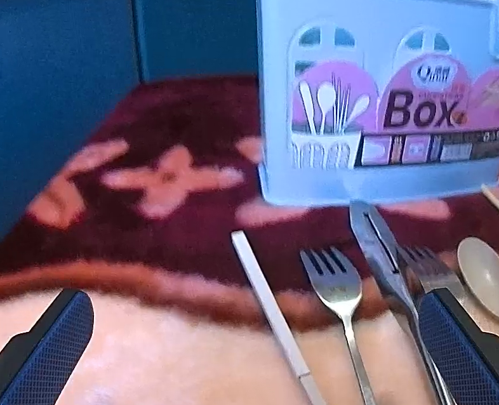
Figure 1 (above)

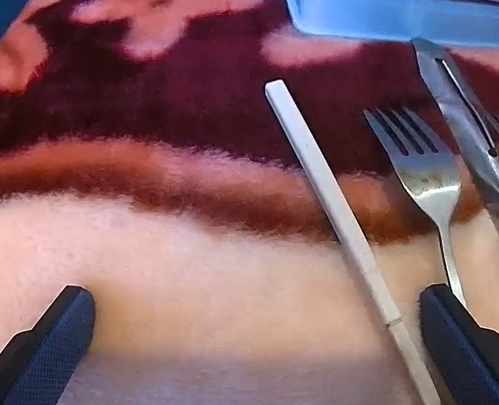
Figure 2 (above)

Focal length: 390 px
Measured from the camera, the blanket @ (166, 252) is 112 millimetres away.
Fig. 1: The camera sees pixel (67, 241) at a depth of 218 millimetres.
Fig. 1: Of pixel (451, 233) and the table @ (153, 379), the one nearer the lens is the table @ (153, 379).
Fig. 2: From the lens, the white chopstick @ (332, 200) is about 114 millimetres away.
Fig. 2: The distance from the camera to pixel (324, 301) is 105 millimetres.
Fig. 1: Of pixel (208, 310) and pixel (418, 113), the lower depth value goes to pixel (208, 310).
